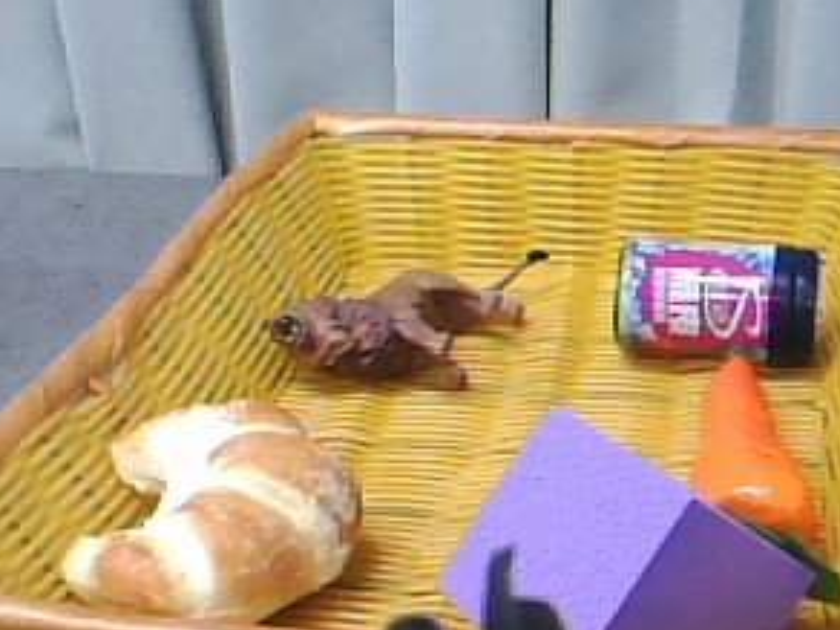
[request] Approaching the carrot to sweep it over to the croissant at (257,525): come at it from the left or right, in camera terms?
[1] right
[2] left
[reply] [1] right
[request] Seen from the camera, is the motion left or right when the hand shifts sideways from where the croissant is to where the purple block at (660,582) is?
[1] right
[2] left
[reply] [1] right
